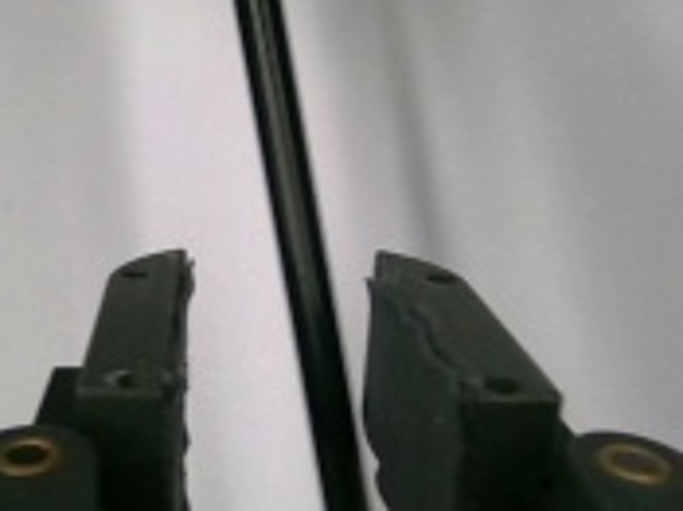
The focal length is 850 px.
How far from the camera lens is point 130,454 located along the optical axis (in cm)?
7.5

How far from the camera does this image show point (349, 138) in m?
0.198

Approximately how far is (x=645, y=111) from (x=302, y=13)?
0.082 m

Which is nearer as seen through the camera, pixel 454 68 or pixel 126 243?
pixel 126 243

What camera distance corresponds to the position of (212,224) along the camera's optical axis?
188mm

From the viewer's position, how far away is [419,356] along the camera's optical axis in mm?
86

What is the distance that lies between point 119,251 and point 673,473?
0.445ft

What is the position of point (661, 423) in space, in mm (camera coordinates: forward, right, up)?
(177, 60, -33)

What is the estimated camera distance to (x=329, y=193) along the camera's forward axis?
0.192 m

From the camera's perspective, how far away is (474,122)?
0.201 metres

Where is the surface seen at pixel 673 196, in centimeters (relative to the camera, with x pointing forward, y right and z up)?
(19.6, 6.9, 1.3)

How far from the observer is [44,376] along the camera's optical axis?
0.564 ft

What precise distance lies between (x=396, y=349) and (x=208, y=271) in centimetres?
9.8

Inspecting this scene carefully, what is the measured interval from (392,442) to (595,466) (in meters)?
0.026

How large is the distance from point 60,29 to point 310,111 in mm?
68

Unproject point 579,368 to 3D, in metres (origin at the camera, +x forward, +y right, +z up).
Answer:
(0.180, 0.046, -0.023)

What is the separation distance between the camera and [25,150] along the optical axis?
0.193 meters

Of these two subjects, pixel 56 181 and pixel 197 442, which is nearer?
pixel 197 442

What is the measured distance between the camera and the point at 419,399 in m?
0.085

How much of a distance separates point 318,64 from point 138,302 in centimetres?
12.6
